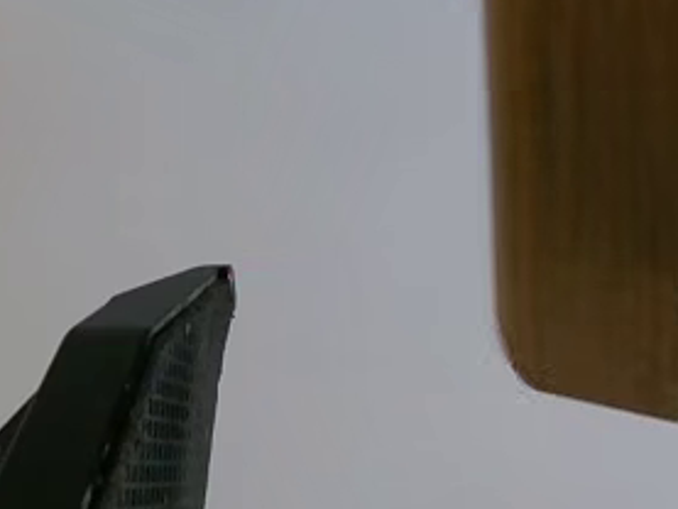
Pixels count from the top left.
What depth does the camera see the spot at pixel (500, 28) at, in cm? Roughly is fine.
Looks like 10 cm.
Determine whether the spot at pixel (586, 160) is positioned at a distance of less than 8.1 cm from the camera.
No
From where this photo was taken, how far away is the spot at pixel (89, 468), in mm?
Maybe 67 mm.
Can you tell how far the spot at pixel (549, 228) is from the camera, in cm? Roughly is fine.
Close to 11 cm.
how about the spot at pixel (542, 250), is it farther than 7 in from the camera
No
